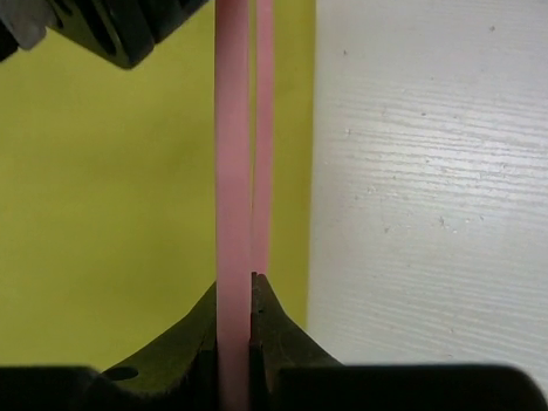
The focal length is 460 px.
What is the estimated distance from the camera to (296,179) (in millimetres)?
283

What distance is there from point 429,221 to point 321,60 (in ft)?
0.40

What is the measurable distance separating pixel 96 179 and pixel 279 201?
12.9 centimetres

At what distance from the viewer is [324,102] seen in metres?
0.30

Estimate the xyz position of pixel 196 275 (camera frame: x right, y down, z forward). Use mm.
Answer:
(-48, 43, 282)

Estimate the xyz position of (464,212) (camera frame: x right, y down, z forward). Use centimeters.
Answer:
(10.9, 0.4, 26.9)

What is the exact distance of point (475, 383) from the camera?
3.3cm

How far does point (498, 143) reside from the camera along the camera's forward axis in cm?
27.2

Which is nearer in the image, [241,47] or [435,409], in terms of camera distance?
[435,409]

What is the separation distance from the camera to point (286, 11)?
29.5 cm

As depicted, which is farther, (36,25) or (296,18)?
(296,18)

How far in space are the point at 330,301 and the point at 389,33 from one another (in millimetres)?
171

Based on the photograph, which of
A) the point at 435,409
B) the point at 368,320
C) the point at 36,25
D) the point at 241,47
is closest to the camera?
the point at 435,409

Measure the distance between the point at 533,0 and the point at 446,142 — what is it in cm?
9.9

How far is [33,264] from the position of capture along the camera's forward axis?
0.998ft

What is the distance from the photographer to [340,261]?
0.28 meters

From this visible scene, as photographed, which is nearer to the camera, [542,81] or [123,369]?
[123,369]

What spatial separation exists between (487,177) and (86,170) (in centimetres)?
25.6

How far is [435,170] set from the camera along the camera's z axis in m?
0.28

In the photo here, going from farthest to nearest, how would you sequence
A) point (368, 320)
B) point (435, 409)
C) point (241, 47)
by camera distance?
point (368, 320), point (241, 47), point (435, 409)

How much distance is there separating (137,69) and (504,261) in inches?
10.32

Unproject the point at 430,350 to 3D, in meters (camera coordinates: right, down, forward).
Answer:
(0.088, 0.082, 0.260)

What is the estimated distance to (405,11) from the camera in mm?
297
